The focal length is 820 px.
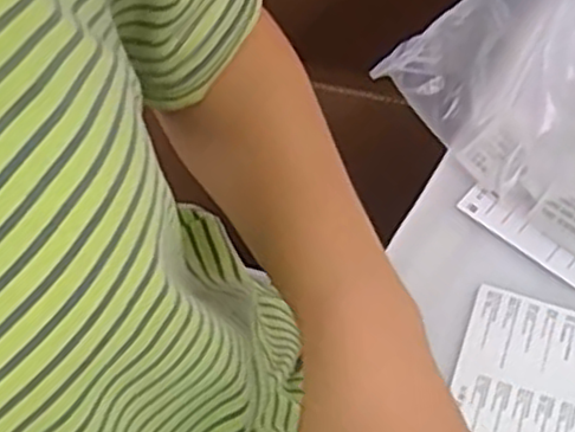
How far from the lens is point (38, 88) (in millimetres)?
214

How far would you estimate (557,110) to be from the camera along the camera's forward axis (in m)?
0.468

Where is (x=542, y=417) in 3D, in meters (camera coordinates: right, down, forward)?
(0.137, 0.108, 0.435)

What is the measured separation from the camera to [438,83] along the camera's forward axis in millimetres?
513

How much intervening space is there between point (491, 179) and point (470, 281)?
0.067m

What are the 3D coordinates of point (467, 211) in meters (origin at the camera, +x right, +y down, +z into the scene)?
(0.112, -0.003, 0.503)

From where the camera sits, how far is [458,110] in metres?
0.506

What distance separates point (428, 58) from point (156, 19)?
24.7cm

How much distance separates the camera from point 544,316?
1.517ft

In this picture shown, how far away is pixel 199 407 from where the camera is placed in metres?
0.280

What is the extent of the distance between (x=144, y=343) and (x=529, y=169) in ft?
1.056

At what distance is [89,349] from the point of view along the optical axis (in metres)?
0.225

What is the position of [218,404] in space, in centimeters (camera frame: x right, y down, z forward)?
(-2.4, 6.5, 28.7)

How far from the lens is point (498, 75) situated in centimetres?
50.6

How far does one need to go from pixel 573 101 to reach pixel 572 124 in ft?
0.044

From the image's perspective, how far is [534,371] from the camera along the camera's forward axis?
45.0 centimetres
